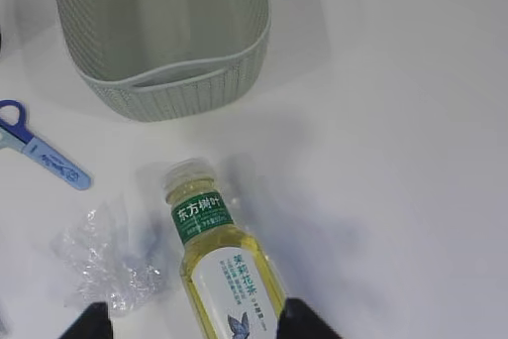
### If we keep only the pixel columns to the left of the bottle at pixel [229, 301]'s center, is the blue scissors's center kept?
yes

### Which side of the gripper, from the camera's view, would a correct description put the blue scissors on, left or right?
left

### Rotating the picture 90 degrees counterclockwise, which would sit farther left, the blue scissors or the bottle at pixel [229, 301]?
the blue scissors

